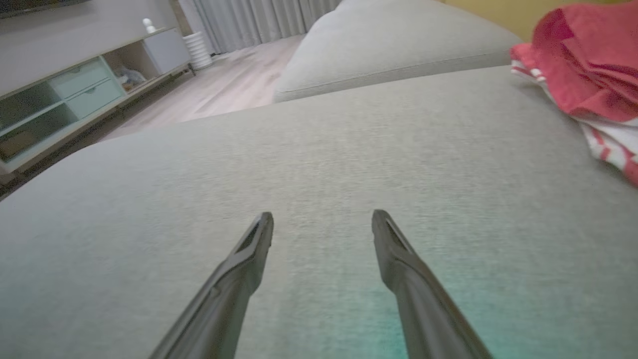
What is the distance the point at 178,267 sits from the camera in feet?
0.518

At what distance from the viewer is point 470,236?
0.128 m

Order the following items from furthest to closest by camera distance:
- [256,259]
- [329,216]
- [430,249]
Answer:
[329,216]
[430,249]
[256,259]

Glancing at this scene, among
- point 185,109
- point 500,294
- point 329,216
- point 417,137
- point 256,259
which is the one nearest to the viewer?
point 256,259

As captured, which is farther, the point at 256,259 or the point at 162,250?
the point at 162,250

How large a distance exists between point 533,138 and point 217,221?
233 millimetres

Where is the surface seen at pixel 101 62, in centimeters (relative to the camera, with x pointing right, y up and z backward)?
(-160.8, 101.3, -173.1)

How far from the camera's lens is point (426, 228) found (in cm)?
13.6

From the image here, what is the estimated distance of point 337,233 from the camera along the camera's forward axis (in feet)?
0.482

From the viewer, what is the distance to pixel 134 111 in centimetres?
211.3

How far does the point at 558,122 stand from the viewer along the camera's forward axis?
6.94 inches

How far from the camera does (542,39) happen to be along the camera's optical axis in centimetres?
19.1

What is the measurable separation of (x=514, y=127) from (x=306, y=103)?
0.737 ft

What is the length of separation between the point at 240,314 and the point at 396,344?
0.069m

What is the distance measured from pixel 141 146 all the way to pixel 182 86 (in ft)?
8.409

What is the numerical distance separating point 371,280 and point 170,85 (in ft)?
10.676

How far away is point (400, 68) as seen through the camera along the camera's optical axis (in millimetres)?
471

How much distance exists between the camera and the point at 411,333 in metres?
0.067

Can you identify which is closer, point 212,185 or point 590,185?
point 590,185

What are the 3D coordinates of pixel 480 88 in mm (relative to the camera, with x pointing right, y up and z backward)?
(164, 113, -245)

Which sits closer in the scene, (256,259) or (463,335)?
(463,335)

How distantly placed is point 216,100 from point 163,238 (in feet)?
6.143

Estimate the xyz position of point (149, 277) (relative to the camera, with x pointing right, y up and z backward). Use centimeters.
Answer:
(-11.2, -5.2, -15.8)
